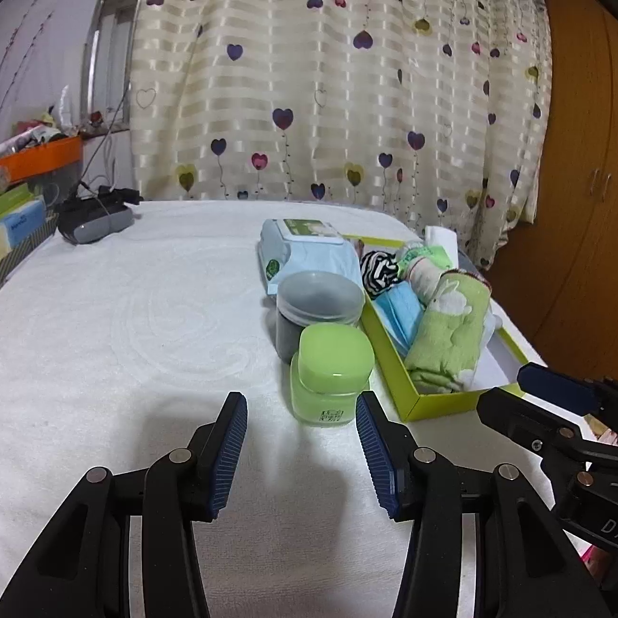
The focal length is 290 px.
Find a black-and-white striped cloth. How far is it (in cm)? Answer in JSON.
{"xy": [378, 265], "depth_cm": 31.9}
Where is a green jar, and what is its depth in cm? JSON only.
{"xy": [333, 361], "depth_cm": 17.2}
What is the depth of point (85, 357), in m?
0.216
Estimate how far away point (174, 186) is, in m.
0.640
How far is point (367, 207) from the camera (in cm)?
83.5
